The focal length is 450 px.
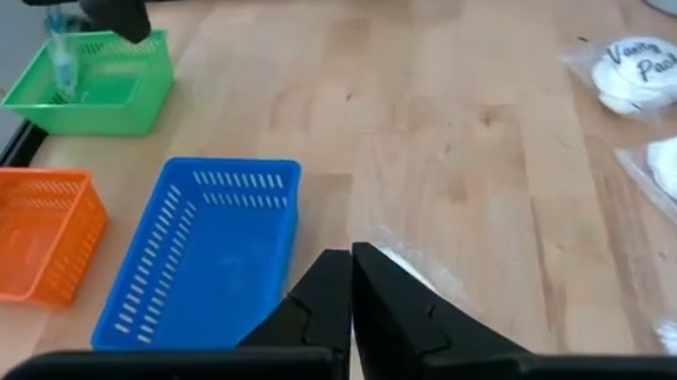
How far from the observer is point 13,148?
0.438 meters

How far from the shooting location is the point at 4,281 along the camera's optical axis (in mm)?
365

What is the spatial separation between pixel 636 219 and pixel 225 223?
1.011 feet

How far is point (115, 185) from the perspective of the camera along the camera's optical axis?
1.360 feet

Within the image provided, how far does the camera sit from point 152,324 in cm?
32.1

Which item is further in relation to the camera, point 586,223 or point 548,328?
point 586,223

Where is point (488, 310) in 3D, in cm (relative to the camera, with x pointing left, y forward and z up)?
(-10.0, 30.8, -8.1)

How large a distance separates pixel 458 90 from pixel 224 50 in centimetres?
26.6

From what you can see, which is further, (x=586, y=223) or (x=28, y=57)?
(x=28, y=57)

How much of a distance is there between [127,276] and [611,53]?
1.393ft

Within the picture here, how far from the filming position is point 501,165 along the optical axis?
0.370m

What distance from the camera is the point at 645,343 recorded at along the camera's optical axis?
0.939 ft

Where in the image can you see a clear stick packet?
(64, 57)

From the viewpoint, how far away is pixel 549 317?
11.86 inches

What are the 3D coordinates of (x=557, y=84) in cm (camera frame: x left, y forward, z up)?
(-19.4, 40.9, 9.4)

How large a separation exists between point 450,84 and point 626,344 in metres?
0.250

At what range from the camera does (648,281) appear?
0.306 m

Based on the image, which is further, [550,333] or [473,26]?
[473,26]
